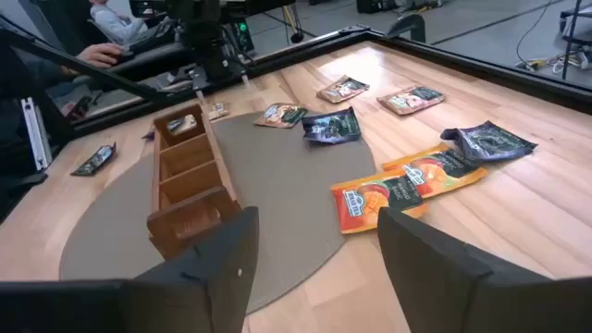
For the fingertips to be even with the dark sachet at column 331, row 128, the arm must advance 298 millimeters.
The off-center distance of the dark sachet at column 331, row 128 from the gripper centerline is 40 millimeters right.
